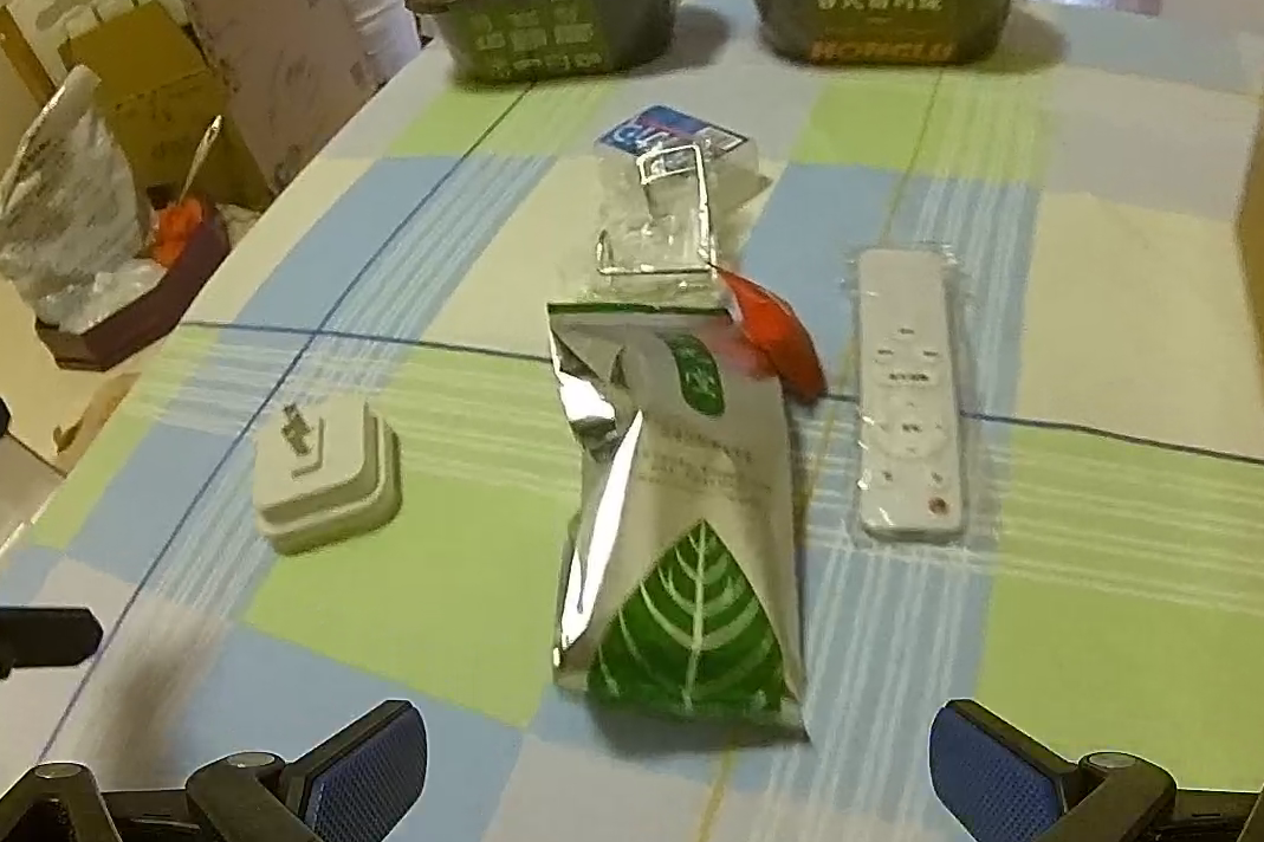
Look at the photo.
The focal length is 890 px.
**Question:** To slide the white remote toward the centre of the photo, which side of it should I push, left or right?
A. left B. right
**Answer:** B

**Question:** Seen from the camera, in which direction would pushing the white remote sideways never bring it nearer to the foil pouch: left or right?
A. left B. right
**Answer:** B

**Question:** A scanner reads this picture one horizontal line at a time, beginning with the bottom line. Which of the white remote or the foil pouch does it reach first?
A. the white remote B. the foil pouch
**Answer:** B

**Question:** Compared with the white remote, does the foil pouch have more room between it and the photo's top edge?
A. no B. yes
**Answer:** B

